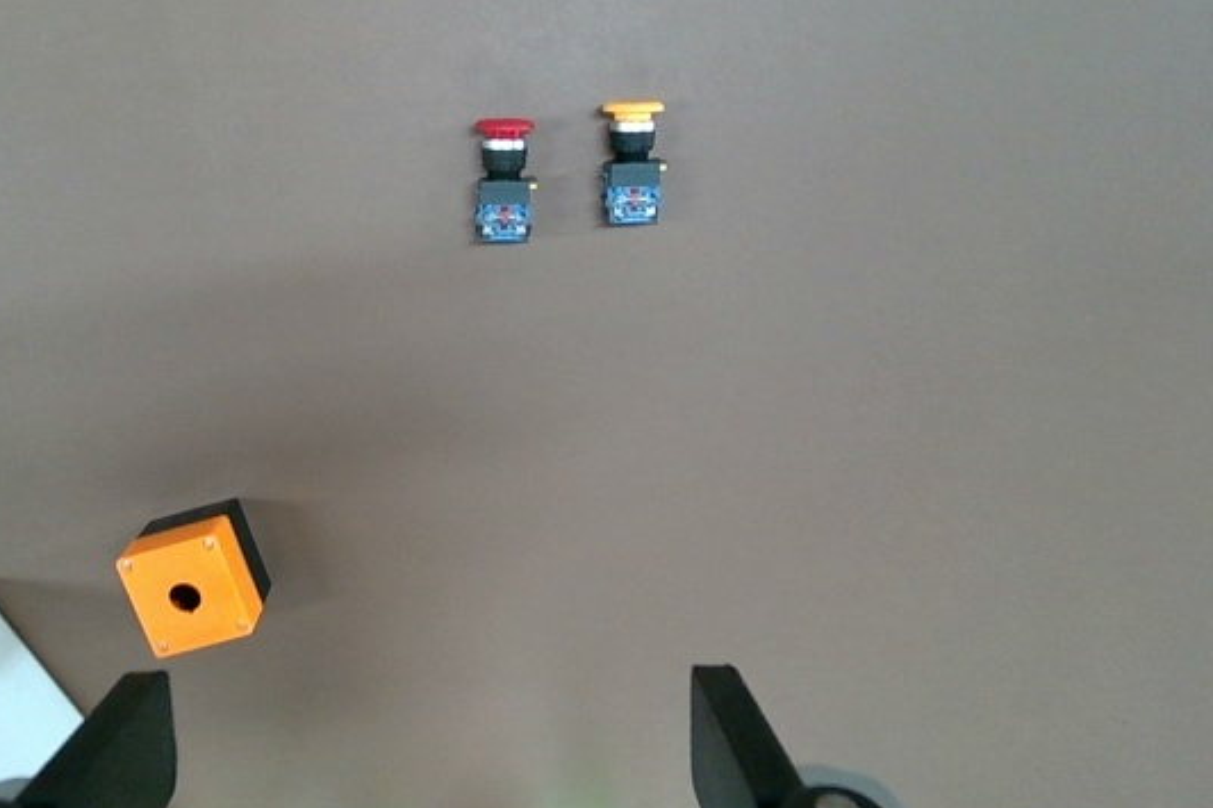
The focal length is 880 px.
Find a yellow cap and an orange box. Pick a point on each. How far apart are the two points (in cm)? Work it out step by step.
Yellow cap: at (633, 110), depth ≈ 55.3 cm
Orange box: at (194, 574), depth ≈ 59.0 cm
Gap in the image plane ≈ 41.7 cm
Depth gap = 59.0 − 55.3 = 3.7 cm
Distance = √(gap in the image plane² + depth gap²) = √(41.7² + 3.7²) = 41.9 cm
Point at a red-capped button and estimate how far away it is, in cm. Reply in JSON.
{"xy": [497, 126], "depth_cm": 55.5}
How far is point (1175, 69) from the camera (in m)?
0.58
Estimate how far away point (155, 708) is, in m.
0.14
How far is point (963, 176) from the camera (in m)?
0.59
